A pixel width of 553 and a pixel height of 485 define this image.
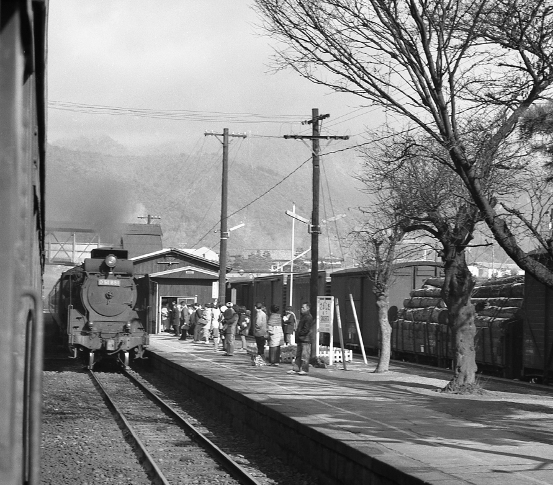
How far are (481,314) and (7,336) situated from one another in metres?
20.3

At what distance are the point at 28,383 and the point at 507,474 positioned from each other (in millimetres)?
5575

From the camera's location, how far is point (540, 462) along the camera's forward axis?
7855 millimetres

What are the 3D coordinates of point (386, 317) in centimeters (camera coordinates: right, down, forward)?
(279, 189, 1974)

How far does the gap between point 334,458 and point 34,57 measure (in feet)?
22.9

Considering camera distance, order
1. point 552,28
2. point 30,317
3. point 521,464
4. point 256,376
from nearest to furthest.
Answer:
point 30,317
point 521,464
point 552,28
point 256,376

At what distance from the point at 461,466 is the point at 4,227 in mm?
6516

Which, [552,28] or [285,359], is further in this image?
[285,359]

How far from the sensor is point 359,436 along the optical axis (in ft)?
29.8

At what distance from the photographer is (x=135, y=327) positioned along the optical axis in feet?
75.4

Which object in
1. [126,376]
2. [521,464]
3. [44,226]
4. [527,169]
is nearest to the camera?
[44,226]

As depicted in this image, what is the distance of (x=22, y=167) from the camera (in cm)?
236

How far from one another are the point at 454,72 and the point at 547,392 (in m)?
7.49

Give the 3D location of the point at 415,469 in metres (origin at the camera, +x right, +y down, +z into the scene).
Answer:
(1.27, 2.07, 7.16)

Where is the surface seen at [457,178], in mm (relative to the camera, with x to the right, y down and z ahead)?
(3947, -1404, 17096)

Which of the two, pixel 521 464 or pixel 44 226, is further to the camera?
pixel 521 464

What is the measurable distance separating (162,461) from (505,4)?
828 centimetres

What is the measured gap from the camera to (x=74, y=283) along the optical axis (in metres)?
23.3

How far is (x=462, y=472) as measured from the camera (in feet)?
23.6

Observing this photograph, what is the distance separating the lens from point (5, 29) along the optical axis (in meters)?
1.94

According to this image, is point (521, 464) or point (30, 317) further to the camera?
point (521, 464)

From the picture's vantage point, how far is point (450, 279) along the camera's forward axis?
15048 mm

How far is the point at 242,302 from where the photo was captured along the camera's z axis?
46.3 meters
